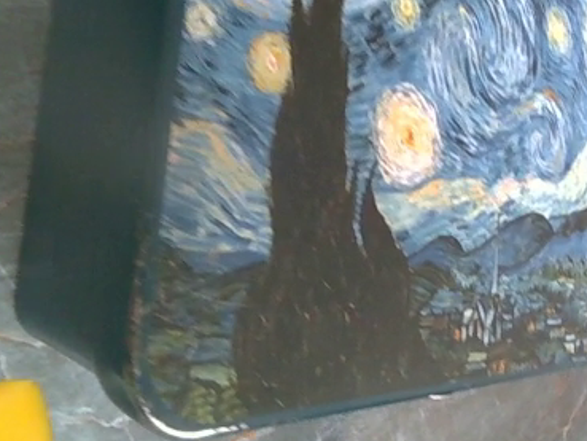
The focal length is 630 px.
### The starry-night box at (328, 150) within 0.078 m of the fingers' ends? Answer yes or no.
Yes

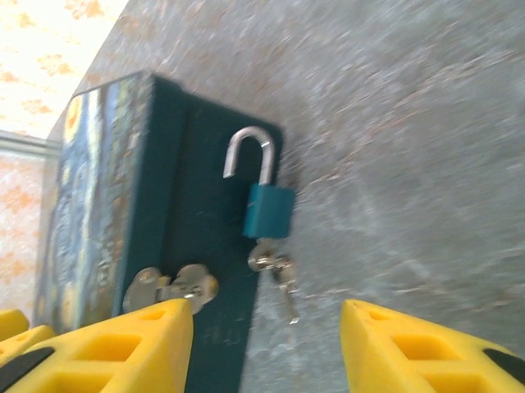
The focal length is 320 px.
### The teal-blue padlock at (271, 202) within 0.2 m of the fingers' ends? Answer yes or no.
Yes

